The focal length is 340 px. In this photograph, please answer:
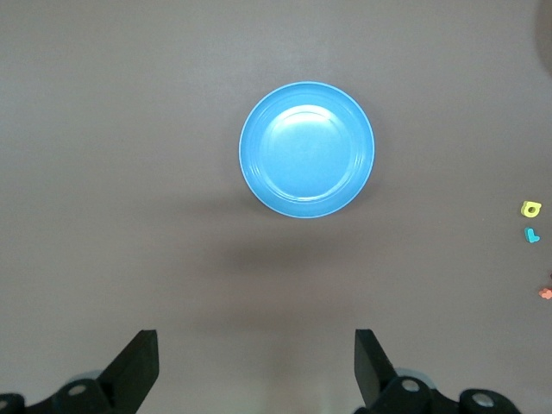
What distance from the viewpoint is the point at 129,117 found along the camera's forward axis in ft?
1.635

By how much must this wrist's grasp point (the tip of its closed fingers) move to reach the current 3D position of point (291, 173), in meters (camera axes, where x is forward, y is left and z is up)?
(0.349, -0.031, 0.119)

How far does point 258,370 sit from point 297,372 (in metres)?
0.071

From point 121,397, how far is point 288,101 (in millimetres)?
437

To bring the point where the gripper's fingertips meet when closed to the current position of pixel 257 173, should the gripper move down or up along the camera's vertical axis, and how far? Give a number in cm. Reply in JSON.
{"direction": "up", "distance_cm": 11.8}

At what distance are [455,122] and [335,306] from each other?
1.149ft

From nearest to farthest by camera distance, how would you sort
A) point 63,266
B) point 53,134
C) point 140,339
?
point 140,339 → point 53,134 → point 63,266

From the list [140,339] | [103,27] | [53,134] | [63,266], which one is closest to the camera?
[140,339]

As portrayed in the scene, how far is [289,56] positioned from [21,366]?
2.318 feet

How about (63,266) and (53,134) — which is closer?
(53,134)

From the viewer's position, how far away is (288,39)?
18.64 inches

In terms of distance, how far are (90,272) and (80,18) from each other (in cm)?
38.8

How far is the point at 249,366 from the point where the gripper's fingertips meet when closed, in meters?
0.493

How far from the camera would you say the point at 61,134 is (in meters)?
0.504

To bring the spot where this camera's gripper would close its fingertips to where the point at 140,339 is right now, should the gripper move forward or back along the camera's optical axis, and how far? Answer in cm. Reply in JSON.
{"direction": "back", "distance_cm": 2.6}

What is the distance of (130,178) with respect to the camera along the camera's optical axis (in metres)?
0.520

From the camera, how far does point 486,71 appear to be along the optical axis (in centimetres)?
48.3

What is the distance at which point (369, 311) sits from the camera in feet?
1.889

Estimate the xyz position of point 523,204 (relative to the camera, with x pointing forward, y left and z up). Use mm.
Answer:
(532, -394, 10)

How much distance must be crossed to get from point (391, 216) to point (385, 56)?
0.239 m

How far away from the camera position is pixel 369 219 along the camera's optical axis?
1.762 ft

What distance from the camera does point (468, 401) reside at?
0.313ft

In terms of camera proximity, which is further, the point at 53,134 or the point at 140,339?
the point at 53,134

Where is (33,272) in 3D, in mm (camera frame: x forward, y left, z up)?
(558, 414, -105)

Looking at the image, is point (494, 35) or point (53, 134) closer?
point (494, 35)

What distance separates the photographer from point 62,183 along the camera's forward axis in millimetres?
522

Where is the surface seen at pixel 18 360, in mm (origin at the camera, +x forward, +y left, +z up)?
(597, 468, -269)
